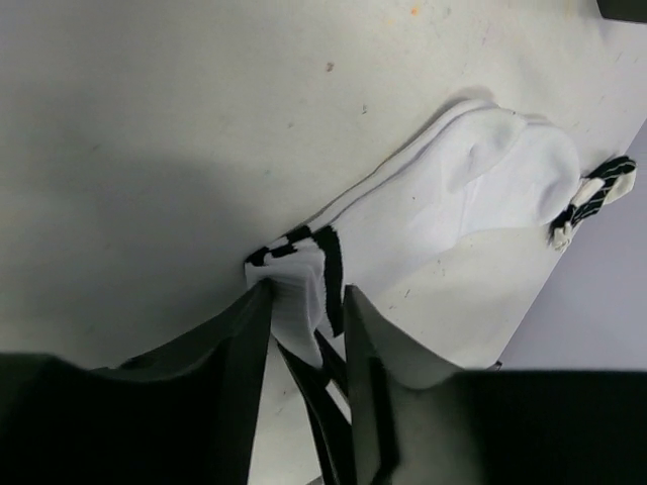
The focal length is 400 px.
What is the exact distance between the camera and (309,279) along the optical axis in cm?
15.4

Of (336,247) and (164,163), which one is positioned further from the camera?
(336,247)

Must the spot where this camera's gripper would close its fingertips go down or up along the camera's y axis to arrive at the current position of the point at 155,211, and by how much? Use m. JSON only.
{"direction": "up", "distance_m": 0.027}

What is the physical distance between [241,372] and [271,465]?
18.6cm

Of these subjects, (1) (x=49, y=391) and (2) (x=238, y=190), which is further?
(2) (x=238, y=190)

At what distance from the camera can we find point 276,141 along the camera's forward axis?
131mm

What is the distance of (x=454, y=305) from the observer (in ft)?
1.146

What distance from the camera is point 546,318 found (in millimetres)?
651

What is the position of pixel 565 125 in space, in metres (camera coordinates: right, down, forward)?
(0.199, -0.097, 0.319)

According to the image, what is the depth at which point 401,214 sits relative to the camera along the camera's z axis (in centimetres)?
19.8

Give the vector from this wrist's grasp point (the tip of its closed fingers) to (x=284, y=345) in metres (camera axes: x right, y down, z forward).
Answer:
(-0.010, 0.025, 0.020)

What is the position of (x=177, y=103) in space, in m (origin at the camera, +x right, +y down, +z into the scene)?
(-0.038, -0.037, 0.103)

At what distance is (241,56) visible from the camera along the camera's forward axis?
10.8 centimetres

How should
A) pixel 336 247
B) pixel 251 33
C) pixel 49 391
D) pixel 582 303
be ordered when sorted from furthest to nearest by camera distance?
1. pixel 582 303
2. pixel 336 247
3. pixel 251 33
4. pixel 49 391

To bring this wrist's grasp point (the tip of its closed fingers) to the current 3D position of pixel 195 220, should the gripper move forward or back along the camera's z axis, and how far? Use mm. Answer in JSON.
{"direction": "back", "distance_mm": 25}

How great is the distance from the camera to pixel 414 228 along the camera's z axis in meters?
0.213

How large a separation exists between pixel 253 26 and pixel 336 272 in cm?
10.5

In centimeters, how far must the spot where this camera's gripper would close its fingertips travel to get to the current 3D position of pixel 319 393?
4.2

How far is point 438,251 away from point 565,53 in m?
0.155

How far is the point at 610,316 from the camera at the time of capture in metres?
0.594

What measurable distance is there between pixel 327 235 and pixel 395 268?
6.7 cm

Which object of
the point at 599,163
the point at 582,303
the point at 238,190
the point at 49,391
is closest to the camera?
the point at 49,391

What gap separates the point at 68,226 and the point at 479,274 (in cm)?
33.0

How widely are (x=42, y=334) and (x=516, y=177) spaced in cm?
26.4

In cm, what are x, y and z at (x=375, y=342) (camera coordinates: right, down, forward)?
(1.2, 2.2, 8.9)

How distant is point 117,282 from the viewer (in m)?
0.116

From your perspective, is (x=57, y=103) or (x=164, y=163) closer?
(x=57, y=103)
